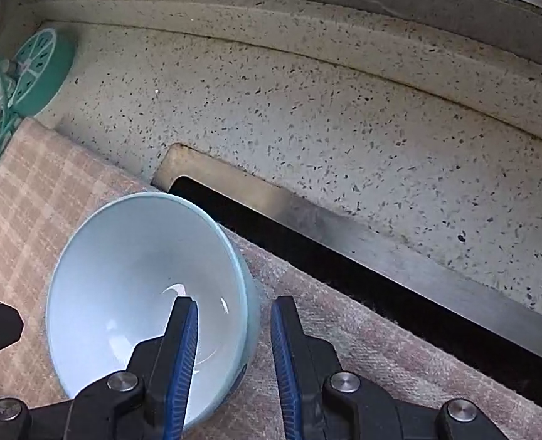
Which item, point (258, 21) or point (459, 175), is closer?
point (459, 175)

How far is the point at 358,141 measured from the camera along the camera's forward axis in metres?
0.233

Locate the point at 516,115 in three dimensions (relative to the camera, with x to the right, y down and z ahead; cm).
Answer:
(14.3, -5.8, 18.5)

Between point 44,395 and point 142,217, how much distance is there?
0.178 m

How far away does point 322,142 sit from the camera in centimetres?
24.2

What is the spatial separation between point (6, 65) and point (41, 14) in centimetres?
12.1

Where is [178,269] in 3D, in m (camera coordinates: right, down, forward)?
(-0.042, 0.023, 0.174)

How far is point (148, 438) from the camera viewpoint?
6.4cm

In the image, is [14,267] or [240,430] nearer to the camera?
[240,430]

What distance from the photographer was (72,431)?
0.059m

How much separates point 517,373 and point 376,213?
12.4cm

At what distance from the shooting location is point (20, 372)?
0.799 feet

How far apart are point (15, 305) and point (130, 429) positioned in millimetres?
270

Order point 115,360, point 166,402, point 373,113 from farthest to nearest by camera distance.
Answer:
1. point 373,113
2. point 115,360
3. point 166,402

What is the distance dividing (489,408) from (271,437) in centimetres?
10.6

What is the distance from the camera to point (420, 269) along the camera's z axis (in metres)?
0.199

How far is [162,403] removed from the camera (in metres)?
0.072

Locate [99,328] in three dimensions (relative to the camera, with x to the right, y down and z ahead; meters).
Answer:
(-0.084, 0.055, 0.174)

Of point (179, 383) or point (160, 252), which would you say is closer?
point (179, 383)

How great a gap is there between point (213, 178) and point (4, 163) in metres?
0.230

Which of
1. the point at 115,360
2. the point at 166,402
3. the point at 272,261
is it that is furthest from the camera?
the point at 272,261

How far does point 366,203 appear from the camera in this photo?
0.728 feet

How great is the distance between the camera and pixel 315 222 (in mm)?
227
